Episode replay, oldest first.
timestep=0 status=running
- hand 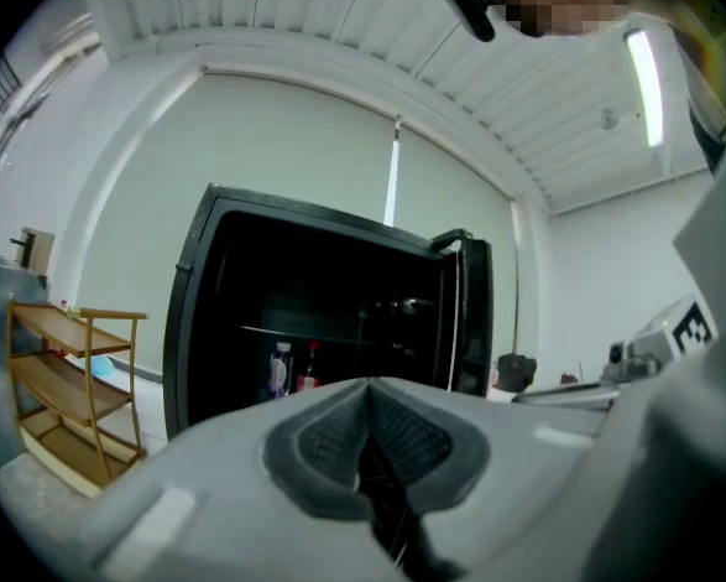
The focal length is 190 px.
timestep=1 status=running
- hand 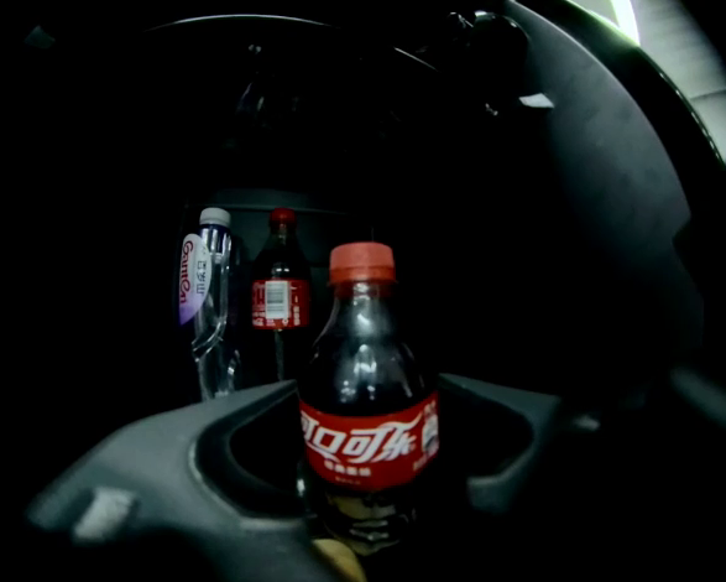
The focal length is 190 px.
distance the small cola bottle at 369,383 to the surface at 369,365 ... 0.4 inches.
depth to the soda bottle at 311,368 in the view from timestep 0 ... 16.8 inches.
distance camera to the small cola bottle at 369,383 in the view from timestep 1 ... 3.7 inches.
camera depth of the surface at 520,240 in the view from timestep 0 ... 70.4 inches.
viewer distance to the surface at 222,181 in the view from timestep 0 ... 29.7 inches.
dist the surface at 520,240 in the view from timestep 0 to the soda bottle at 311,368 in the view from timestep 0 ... 99.6 inches.
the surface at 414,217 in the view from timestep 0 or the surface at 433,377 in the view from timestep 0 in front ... The surface at 433,377 in the view from timestep 0.
